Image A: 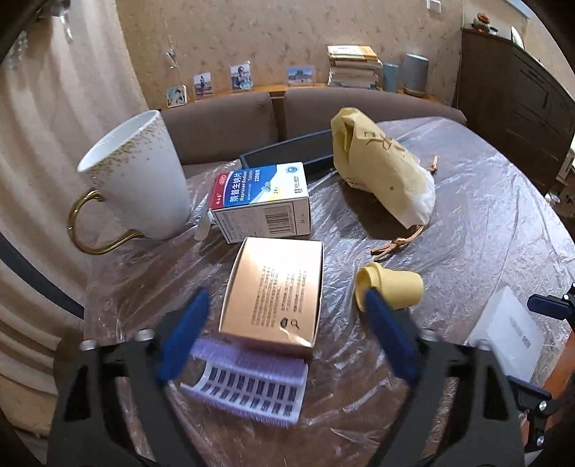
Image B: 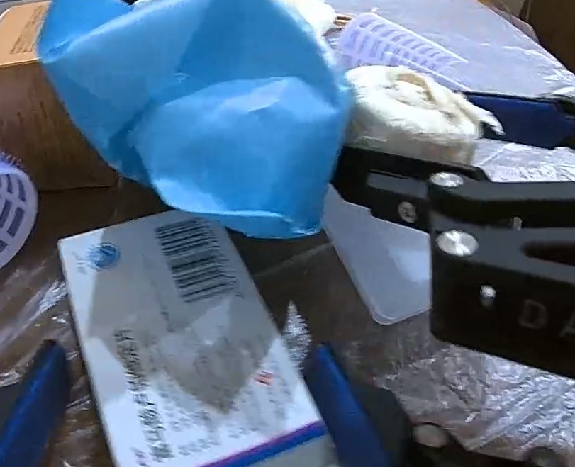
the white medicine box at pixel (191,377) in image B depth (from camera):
94 mm
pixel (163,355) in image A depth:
62 mm
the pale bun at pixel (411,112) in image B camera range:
118 mm
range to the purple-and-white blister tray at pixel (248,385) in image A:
118 mm
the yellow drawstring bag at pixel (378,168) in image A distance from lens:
155 mm
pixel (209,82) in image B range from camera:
93 mm
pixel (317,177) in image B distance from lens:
100 mm
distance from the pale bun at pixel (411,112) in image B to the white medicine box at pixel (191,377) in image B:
91 mm
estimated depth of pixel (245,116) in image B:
90 mm
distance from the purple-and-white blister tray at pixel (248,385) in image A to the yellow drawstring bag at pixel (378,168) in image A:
180 mm
